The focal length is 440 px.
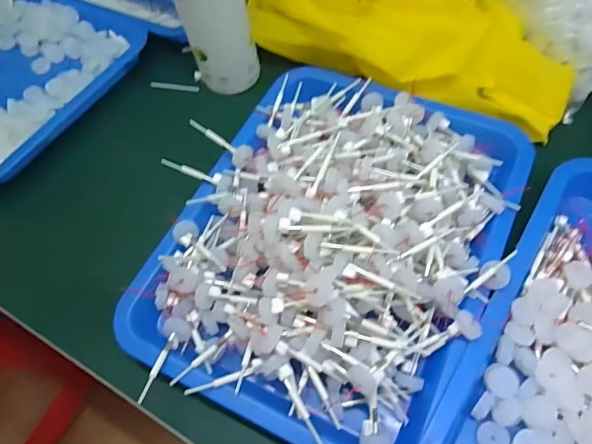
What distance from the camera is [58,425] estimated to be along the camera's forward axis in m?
1.000

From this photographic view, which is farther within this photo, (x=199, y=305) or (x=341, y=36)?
(x=341, y=36)

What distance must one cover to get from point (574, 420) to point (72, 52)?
64.3 centimetres

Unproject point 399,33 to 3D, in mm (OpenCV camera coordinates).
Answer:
(101, -184, 428)

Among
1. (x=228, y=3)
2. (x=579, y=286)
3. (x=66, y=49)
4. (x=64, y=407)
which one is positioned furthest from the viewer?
(x=64, y=407)

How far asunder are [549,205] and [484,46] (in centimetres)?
17.9

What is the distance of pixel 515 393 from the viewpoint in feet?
0.979

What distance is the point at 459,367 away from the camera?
11.78 inches

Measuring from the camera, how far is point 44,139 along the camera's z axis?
0.472m

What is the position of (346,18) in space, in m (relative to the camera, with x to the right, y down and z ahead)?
(0.049, -0.197, 0.429)

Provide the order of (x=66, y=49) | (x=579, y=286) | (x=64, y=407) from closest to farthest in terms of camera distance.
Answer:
(x=579, y=286)
(x=66, y=49)
(x=64, y=407)

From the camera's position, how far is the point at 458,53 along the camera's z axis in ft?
1.412

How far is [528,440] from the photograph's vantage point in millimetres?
283

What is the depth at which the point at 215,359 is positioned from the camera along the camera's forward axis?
1.118ft

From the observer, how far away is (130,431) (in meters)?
1.036

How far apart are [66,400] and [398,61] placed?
1003 mm

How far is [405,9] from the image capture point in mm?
426

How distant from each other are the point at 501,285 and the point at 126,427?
1.012m

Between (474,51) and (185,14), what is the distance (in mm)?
284

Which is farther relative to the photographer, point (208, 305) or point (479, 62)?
point (479, 62)

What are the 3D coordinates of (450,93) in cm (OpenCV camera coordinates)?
(15.6, -12.9, 43.7)

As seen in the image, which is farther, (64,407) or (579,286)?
(64,407)

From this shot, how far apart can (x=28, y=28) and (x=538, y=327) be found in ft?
2.218
